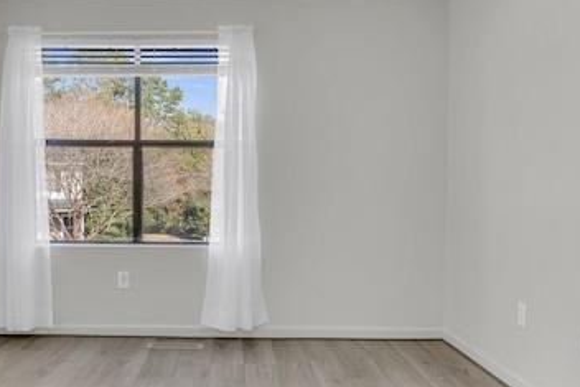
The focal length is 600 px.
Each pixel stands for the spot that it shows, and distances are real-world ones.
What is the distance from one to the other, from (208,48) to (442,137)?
1810 mm

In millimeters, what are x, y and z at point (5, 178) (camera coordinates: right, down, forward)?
(-2026, -107, 4103)

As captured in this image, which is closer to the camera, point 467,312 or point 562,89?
point 562,89

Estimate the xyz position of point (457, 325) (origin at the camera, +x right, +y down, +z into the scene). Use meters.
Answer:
(1.14, 0.91, 4.29)

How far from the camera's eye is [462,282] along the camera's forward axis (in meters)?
4.23

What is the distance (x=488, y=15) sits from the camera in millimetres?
3890

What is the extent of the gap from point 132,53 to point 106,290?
175 cm

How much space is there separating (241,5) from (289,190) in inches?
54.0

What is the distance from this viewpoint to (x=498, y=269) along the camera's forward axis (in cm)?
370

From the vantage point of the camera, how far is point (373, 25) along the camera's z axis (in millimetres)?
4479

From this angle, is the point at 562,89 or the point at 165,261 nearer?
the point at 562,89

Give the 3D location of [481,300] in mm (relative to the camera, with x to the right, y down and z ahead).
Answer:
(1183, 673, 3910)

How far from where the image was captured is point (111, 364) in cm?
360

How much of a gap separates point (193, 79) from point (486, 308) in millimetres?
2529

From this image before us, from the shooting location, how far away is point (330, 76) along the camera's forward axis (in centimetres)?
445

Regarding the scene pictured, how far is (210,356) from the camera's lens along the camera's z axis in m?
3.88

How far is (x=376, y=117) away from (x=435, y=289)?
132 cm

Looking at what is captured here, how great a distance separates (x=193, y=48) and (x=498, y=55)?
6.65ft

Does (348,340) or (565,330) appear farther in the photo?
(348,340)

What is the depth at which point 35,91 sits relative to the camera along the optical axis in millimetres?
4155

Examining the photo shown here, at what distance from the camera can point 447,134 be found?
4.52 meters
